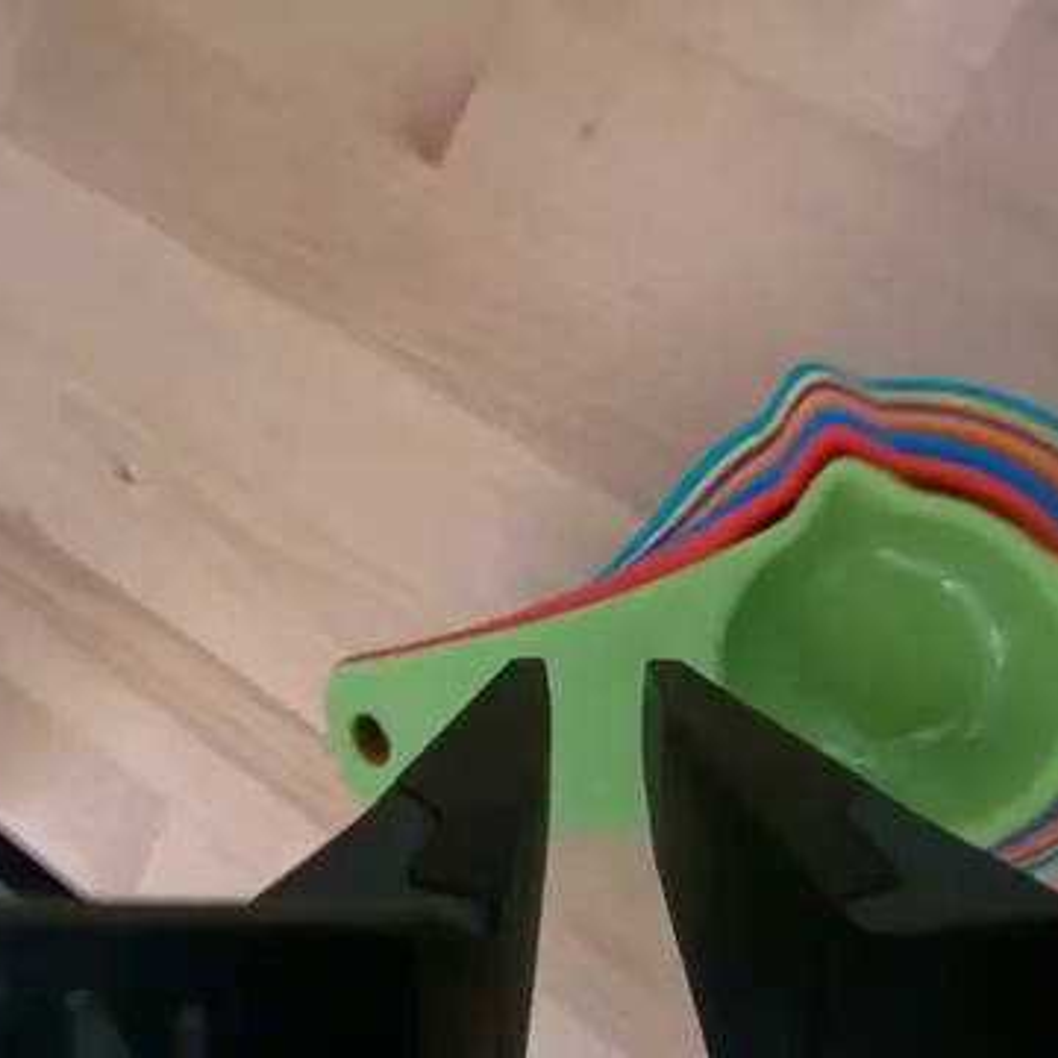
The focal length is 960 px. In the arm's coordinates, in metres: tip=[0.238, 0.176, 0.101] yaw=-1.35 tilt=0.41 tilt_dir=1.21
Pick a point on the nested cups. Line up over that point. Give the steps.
Nested cups: pixel (900, 648)
Going straight down, the gripper lands at: (680, 614)
Offset right in the image ≈ 0.033 m
Offset up in the image ≈ -0.005 m
Image right, in the arm's axes = (cos(yaw), sin(yaw)) = (cos(-1.35), sin(-1.35)) = (0.219, -0.976)
Image up, in the arm's axes = (-sin(yaw), cos(yaw)) = (0.976, 0.219)
Move = offset right · image right + offset up · image up = 0.033 · (0.219, -0.976) + (-0.005) · (0.976, 0.219) = (0.002, -0.033) m
Goal = tip + move = (0.238, 0.176) + (0.002, -0.033) = (0.240, 0.143) m
Distance to move = √(0.002² + (-0.033)²) = 0.033 m
Lined up before the move (within 0.02 m)? 0.033 ≥ 0.02, so no
